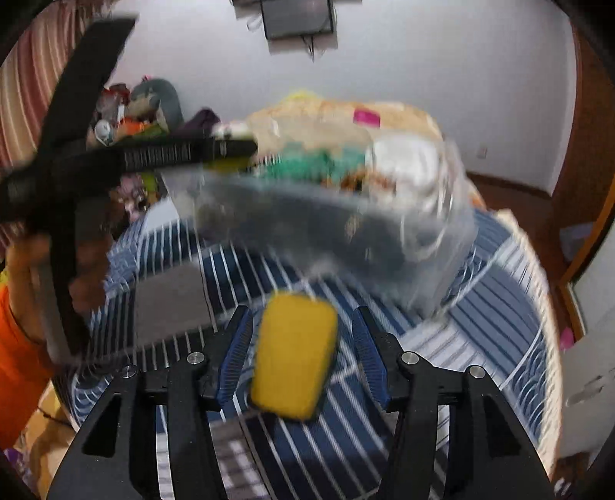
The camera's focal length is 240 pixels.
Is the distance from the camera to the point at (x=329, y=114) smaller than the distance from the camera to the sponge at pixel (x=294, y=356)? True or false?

False

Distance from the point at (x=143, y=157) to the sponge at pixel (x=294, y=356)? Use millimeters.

The Euclidean distance from the sponge at pixel (x=294, y=356) to the point at (x=143, y=157) measures 117 mm.

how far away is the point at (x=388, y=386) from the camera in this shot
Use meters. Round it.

The distance from the camera to the point at (x=388, y=386) is 0.06 m.

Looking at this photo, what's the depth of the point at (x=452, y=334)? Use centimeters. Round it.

The distance between the lens and the point at (x=452, y=334) is 13 cm.

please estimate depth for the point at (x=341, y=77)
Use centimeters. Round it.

The range from the camera to the point at (x=341, y=77) is 113 cm.

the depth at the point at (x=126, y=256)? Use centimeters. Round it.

The point at (x=126, y=256) sits 22 cm from the camera.

